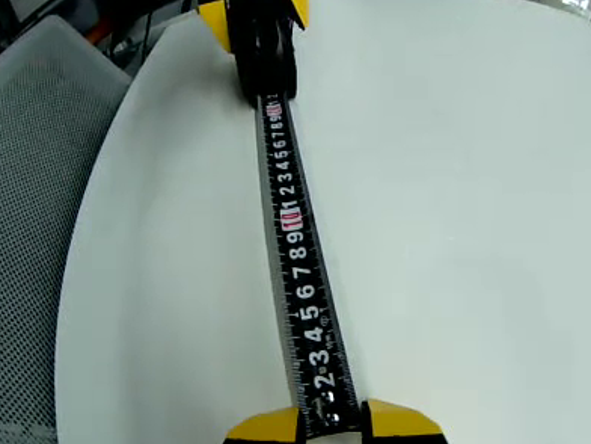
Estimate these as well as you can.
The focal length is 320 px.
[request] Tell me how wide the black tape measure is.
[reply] 0.9 inches.
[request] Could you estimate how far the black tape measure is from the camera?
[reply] 5.2 inches.
